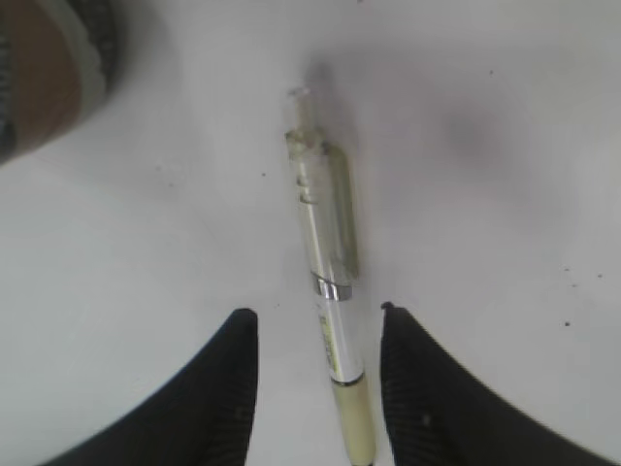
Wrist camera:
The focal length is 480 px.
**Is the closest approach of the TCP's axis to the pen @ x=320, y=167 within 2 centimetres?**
no

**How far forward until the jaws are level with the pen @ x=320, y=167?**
about 1.1 inches

